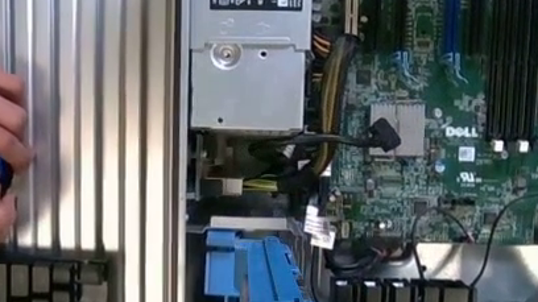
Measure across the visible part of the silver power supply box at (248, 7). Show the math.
True span ≈ 6.8 cm
Edge pixels: (187, 5), (311, 10)
Apparent span = √((311 − 187)² + (10 − 5)²) = 124 px
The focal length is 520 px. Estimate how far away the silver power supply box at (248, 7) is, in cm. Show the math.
Depth = focal length × true span ÷ apparent span = 520 × 6.8 ÷ 124 = 28.5 cm
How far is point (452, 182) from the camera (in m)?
0.43
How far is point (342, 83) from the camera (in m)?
0.35
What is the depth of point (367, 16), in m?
0.42
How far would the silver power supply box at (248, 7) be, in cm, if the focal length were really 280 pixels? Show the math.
Depth = focal length × true span ÷ apparent span = 280 × 6.8 ÷ 124 = 15.4 cm
